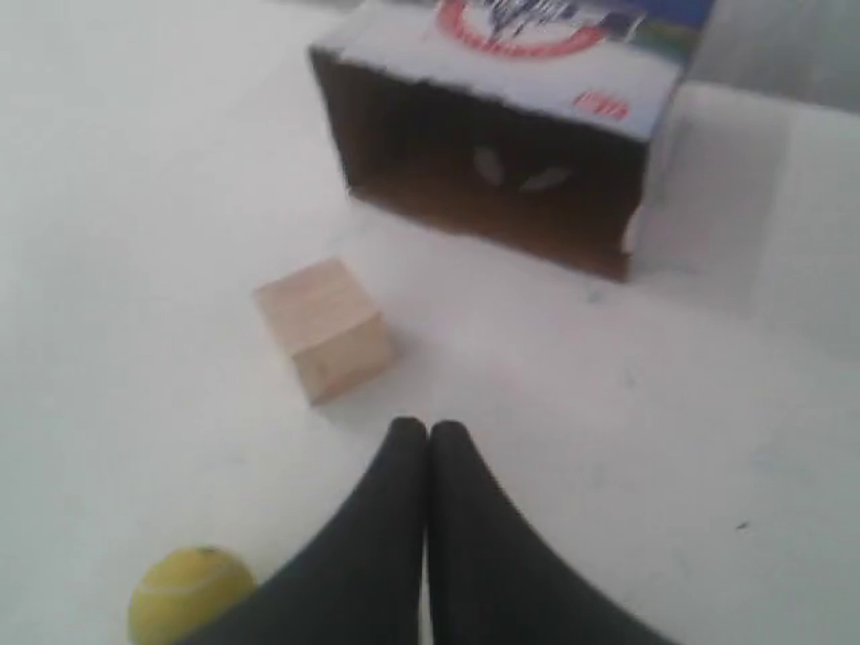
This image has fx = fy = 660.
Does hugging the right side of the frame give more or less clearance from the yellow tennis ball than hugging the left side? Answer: more
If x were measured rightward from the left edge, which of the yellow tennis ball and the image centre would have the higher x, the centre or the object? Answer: the centre
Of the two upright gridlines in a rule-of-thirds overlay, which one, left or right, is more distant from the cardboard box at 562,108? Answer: left
